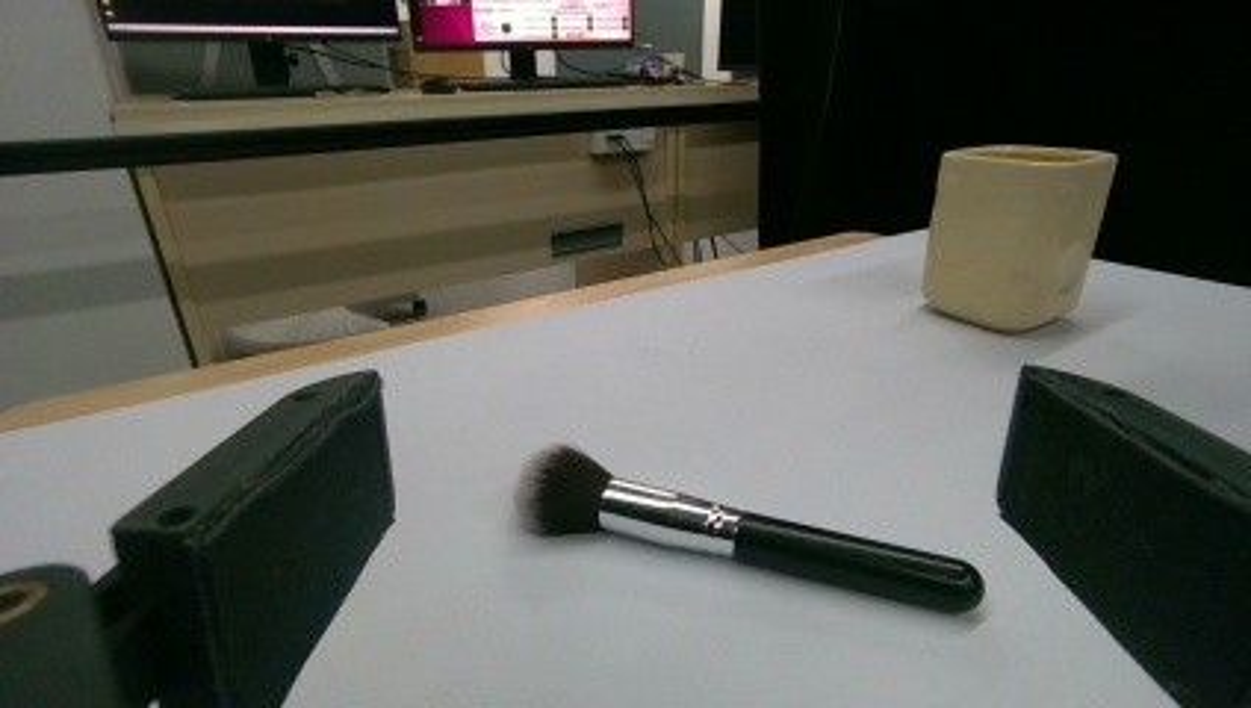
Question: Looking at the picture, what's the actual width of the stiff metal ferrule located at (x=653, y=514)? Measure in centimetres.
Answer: 1.9 cm

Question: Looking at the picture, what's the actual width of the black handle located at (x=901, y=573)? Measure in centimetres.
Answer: 1.5 cm

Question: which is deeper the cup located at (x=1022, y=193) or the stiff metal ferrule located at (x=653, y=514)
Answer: The cup.

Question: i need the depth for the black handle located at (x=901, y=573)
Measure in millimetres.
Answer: About 207 mm.

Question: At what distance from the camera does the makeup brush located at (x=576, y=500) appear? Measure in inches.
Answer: Its depth is about 9.5 in.

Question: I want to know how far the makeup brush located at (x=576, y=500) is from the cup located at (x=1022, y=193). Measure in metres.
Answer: approx 0.326 m

